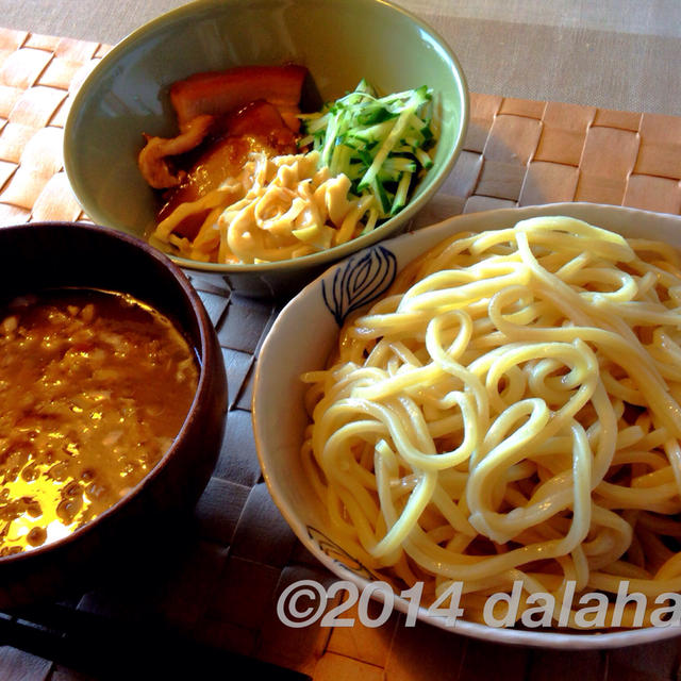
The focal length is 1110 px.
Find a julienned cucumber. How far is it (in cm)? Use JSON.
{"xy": [375, 143], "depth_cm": 43.3}
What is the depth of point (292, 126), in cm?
46.7
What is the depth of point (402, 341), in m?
0.374
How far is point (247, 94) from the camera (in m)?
0.472
